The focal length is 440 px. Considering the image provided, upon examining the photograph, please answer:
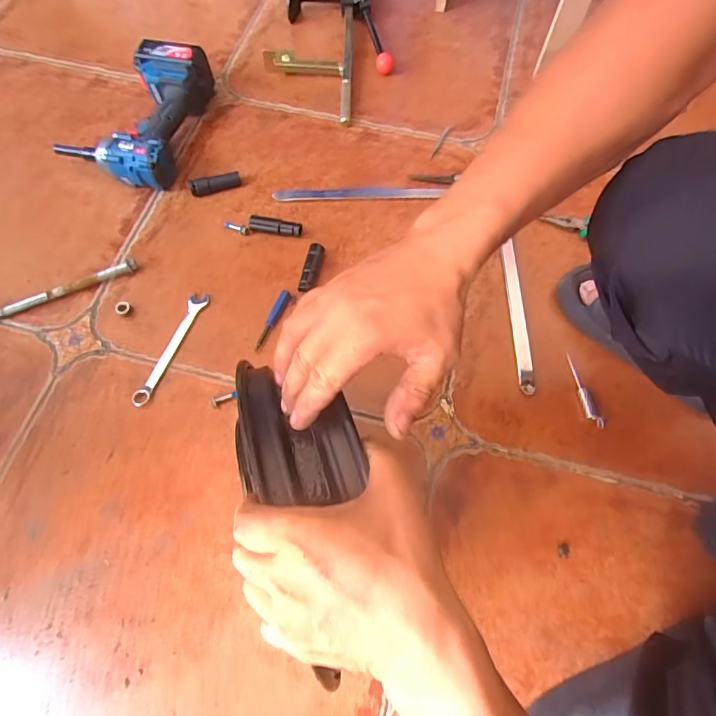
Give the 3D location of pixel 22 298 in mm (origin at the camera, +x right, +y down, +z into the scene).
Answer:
(-455, -80, 597)

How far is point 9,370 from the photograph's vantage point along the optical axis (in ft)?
1.841

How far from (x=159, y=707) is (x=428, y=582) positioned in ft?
1.303

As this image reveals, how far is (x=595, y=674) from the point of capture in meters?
0.444

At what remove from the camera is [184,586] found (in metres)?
0.479

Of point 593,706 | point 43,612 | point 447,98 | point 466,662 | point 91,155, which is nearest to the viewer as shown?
point 466,662

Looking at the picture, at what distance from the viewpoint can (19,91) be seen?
75.0cm

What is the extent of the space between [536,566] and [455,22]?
0.925 meters

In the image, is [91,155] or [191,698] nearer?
[191,698]

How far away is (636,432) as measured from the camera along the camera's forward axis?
55.1 cm

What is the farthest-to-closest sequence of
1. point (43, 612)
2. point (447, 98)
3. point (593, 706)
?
point (447, 98) → point (43, 612) → point (593, 706)

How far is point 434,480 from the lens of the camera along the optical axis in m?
0.516

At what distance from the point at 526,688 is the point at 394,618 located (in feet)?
1.183

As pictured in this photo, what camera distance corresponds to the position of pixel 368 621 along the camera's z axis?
208 mm

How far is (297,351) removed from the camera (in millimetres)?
283

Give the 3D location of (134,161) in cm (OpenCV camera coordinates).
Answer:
(-32.0, -28.1, 63.1)

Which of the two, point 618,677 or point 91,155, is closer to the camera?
point 618,677

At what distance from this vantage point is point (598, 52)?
0.242 meters

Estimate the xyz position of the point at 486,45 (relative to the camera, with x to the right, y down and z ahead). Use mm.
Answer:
(235, -573, 807)

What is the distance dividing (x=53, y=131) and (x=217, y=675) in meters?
0.821

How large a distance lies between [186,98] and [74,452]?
551mm

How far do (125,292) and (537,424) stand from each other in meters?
0.582
